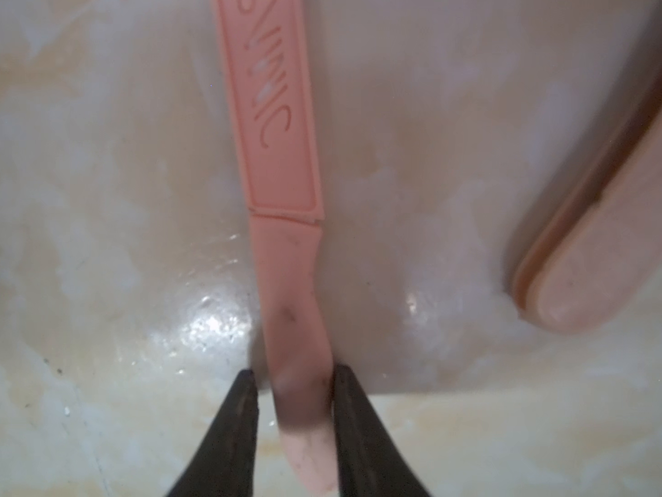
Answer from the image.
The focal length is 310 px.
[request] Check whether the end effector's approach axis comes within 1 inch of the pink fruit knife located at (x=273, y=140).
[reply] no
